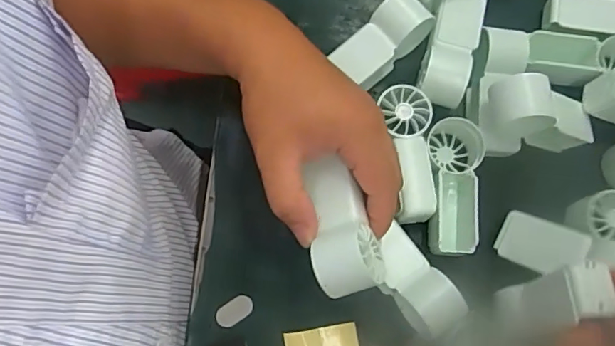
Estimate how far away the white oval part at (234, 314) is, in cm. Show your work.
Edges: (217, 324), (252, 300)
Physical size ~ 2.9 cm
Size in the image = sqrt((252 - 217)**2 + (324 - 300)**2) = 42 px
Focal length ~ 520 px
Distance from the camera = focal length * physical size / size in the image = 520 * 2.9 / 42 = 35.9 cm
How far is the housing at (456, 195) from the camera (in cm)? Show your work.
Edges: (456, 117), (456, 255)
Physical size ~ 9.8 cm
Size in the image = 255 - 117 = 138 px
Distance from the camera = focal length * physical size / size in the image = 520 * 9.8 / 138 = 36.9 cm
